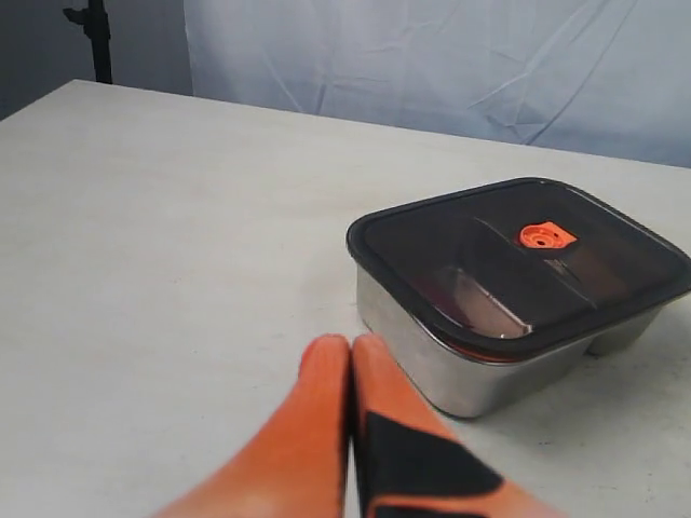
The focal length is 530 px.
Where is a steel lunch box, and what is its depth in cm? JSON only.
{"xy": [432, 345], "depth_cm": 28.9}
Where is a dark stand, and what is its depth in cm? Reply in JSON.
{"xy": [100, 38], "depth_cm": 70.9}
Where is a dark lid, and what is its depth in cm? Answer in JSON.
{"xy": [464, 243], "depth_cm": 34.9}
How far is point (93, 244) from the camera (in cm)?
41.9
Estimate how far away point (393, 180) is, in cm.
55.5
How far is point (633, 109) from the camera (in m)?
0.680
